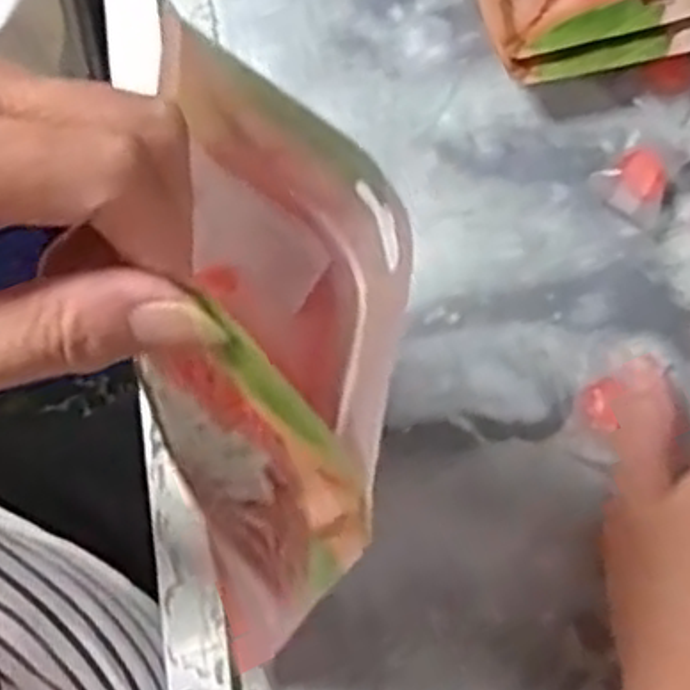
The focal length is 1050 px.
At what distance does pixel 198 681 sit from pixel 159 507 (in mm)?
66

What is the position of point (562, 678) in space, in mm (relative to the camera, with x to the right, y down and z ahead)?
(83, 124, 416)

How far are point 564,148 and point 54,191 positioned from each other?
305 mm

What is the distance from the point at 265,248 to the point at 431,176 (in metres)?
0.171

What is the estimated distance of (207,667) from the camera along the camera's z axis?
419mm

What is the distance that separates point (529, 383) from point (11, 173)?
283 millimetres

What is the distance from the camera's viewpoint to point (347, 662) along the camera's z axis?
427mm

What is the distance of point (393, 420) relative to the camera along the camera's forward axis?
43.8cm

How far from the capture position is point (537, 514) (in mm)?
427

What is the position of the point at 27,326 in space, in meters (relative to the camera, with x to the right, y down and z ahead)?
(-0.065, -0.005, 0.220)

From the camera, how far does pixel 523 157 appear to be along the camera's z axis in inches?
18.16

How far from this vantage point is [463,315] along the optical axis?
44.5 centimetres

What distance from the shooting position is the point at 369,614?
1.410ft

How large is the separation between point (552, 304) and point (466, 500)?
8.8cm

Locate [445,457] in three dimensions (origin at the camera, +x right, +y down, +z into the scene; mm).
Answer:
(41, 44, 435)

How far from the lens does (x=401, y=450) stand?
43.7 centimetres

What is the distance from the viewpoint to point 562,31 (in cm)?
43.5
